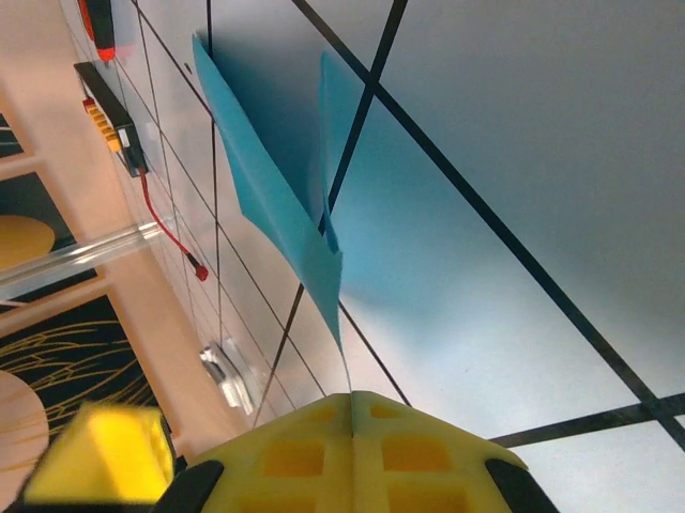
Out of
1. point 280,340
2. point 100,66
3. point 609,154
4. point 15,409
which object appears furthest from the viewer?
point 15,409

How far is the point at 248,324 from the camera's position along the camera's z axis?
369mm

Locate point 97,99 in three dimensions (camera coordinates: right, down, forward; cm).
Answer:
(-25.9, -17.1, 44.5)

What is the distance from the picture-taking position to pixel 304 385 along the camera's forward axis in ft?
0.98

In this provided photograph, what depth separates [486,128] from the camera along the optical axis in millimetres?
90

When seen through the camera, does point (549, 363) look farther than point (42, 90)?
No

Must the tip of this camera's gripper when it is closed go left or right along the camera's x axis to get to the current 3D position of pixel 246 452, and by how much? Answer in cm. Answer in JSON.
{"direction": "left", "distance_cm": 1.7}

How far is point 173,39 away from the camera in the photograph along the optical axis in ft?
0.75

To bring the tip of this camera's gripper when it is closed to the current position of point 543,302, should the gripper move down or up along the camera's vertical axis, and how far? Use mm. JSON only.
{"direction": "up", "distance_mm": 25}

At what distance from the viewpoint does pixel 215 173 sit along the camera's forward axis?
0.27 metres

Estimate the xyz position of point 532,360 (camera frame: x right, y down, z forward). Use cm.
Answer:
(4.9, 2.6, 10.8)

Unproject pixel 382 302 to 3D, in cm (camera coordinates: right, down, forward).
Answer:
(1.5, 1.6, 15.9)

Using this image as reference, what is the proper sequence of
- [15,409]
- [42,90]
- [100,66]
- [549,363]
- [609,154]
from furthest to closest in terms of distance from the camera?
[15,409], [42,90], [100,66], [549,363], [609,154]

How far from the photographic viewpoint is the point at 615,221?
0.249 feet

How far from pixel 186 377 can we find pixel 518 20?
83.3 centimetres

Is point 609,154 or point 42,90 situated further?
point 42,90

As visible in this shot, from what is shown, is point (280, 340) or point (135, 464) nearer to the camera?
point (135, 464)

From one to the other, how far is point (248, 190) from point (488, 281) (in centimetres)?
14.7

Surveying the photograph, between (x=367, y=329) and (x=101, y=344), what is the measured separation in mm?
783

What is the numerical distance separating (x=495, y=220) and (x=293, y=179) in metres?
0.10

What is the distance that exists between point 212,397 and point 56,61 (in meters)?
0.58

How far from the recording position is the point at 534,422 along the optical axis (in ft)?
0.38

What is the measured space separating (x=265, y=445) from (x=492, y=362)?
0.247 feet

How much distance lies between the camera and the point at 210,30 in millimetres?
185

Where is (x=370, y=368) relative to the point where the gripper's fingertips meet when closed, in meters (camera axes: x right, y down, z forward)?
(0.011, 0.014, 0.099)

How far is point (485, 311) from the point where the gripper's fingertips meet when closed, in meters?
0.05

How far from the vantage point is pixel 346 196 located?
149 mm
